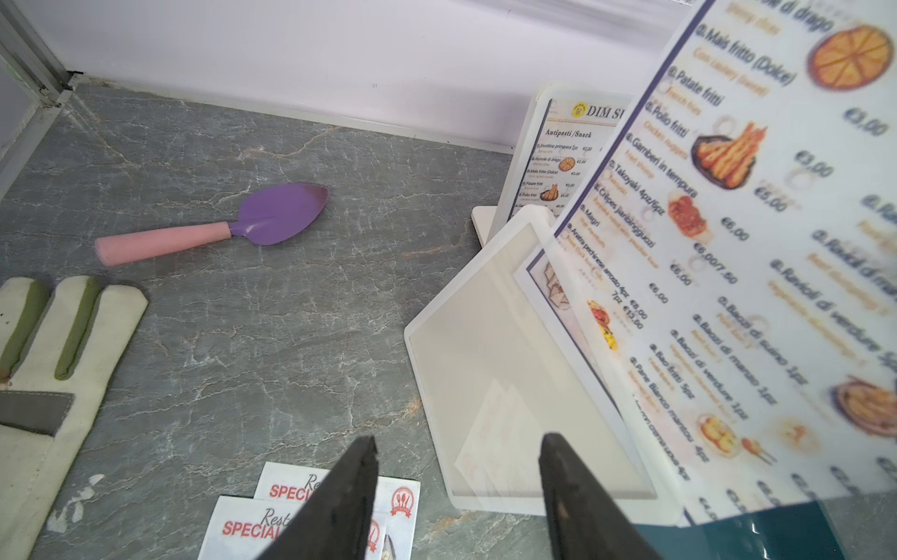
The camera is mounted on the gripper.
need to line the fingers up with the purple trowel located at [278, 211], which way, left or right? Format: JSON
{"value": "left"}
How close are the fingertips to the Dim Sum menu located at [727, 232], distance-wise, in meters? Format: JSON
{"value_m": 0.123}
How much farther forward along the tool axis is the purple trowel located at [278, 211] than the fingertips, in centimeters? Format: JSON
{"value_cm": 30.6}
